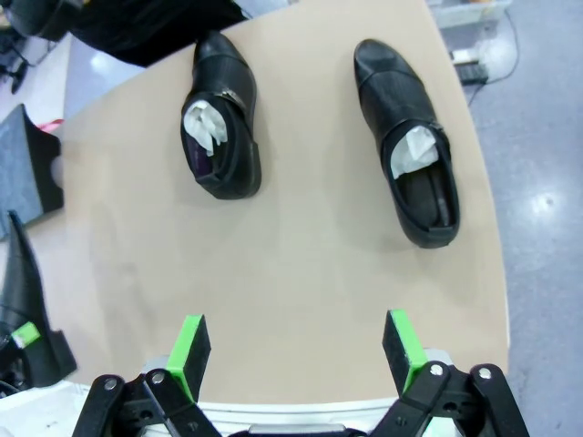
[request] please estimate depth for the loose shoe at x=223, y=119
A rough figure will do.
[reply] Roughly 0.38 metres.
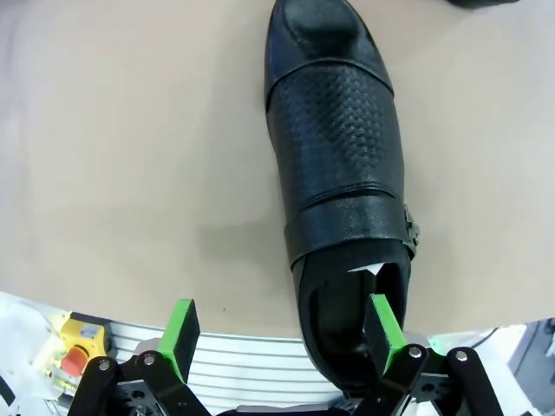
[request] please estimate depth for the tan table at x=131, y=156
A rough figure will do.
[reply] Roughly 0.22 metres.
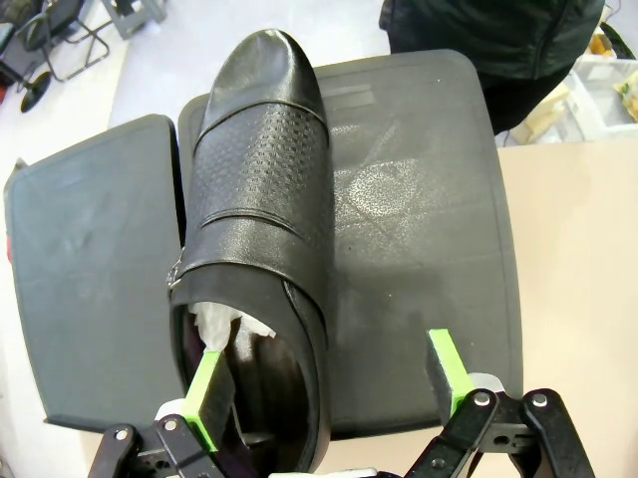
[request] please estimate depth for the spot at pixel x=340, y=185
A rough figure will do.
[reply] Roughly 0.23 metres.
